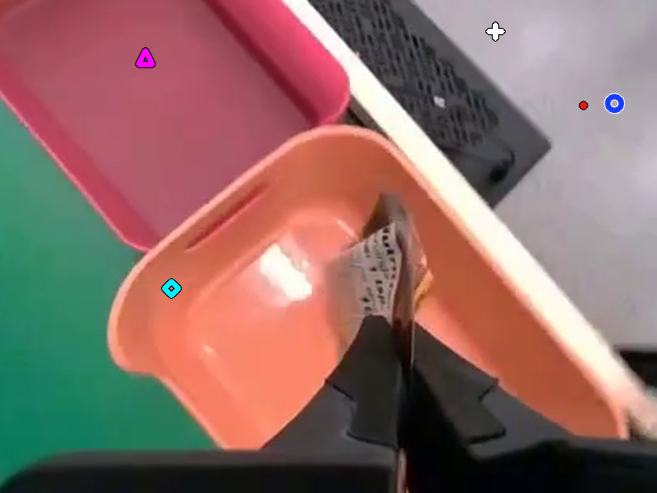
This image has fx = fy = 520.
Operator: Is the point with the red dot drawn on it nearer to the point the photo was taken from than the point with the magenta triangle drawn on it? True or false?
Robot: False.
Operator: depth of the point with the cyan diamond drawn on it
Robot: About 238 mm.
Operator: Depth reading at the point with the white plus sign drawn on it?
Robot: About 1273 mm.
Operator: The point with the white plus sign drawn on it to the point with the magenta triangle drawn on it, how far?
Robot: About 1178 mm.
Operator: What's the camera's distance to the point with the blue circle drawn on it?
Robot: About 1279 mm.
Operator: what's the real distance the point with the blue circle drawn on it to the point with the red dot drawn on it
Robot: About 85 mm.
